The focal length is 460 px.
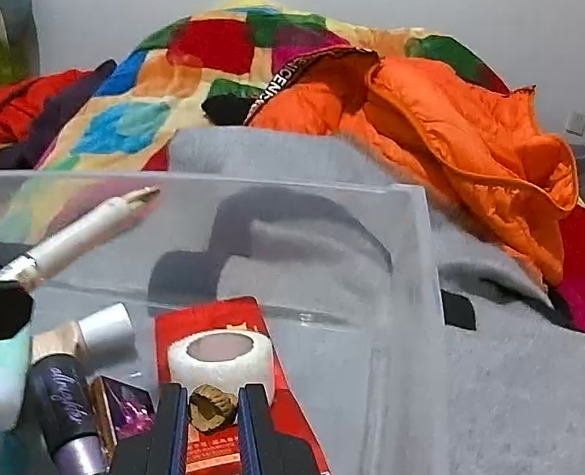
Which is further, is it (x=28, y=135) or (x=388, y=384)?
(x=28, y=135)

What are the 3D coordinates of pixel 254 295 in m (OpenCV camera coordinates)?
(-0.020, 0.030, 0.243)

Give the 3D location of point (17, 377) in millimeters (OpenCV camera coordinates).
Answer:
(-112, 57, 161)

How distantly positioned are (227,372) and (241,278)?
0.084m

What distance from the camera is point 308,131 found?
46.8 centimetres

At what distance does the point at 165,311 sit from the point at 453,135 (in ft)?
1.021

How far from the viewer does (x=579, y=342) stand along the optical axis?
0.773ft

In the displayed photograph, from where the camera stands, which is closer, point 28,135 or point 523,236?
point 523,236

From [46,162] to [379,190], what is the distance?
0.586 meters

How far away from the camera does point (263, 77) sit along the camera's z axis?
751mm

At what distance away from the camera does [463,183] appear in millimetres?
390

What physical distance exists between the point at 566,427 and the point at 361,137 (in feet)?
1.074

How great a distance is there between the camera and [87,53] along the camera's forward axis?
1671 millimetres

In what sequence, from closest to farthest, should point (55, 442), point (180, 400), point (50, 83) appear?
point (180, 400)
point (55, 442)
point (50, 83)

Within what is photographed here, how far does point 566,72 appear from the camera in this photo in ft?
4.953

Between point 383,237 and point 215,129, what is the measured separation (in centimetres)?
24.5

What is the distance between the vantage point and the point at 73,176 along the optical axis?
215mm

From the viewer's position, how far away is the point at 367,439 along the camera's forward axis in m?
0.180

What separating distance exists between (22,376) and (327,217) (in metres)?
0.151

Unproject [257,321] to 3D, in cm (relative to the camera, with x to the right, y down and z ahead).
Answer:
(-1.7, 4.1, 22.4)

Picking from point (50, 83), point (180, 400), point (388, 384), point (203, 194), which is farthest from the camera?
point (50, 83)

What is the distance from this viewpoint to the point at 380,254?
0.711 feet

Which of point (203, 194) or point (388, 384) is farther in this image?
point (203, 194)
